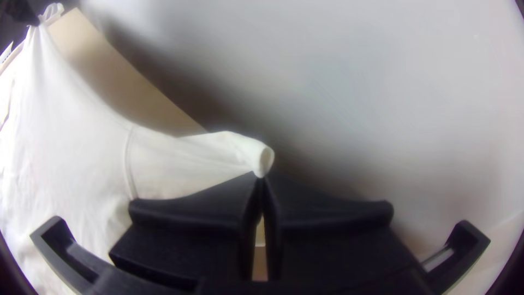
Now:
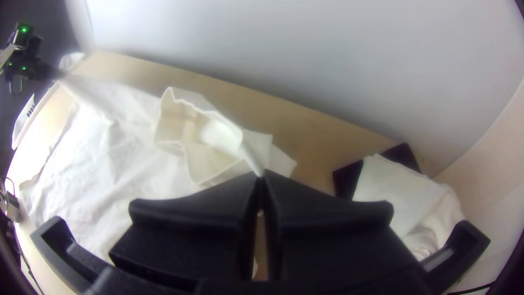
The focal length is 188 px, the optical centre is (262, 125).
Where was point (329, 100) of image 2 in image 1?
[335, 173]
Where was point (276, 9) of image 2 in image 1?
[313, 18]
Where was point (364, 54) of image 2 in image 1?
[414, 142]
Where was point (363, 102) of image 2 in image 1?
[376, 190]
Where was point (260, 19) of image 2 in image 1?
[277, 26]
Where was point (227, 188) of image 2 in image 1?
on the gripper
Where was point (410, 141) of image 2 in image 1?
[403, 232]
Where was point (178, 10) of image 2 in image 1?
out of view
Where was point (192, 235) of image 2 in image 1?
on the gripper
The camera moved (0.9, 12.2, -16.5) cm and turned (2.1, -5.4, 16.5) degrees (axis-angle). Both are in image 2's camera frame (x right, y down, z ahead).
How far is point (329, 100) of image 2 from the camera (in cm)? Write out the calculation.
In image 1: (335, 173)
Lens distortion: too large to triangulate
Depth ≈ 47.1 cm
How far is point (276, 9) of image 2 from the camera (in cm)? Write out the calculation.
In image 1: (313, 18)
Lens distortion: too large to triangulate
Depth ≈ 35.0 cm
